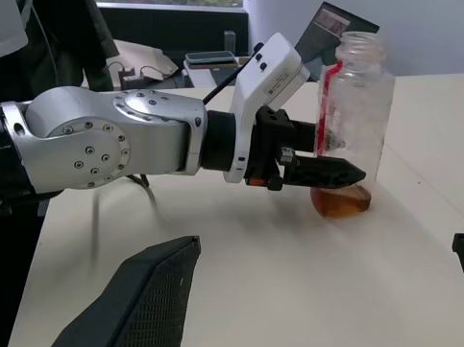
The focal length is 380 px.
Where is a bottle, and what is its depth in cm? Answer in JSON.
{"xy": [355, 92], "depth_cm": 30.9}
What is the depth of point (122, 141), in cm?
27.4
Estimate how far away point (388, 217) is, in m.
0.375
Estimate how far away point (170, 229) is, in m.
0.333
